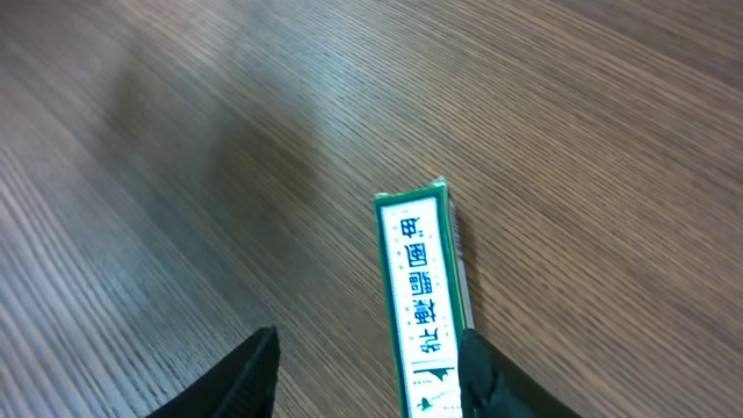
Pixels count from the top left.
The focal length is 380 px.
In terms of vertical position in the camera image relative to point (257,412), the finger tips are further up.
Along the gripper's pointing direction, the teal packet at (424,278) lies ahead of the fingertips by 5.1 cm.
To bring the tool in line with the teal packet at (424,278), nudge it right.
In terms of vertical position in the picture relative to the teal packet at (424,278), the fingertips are further down.
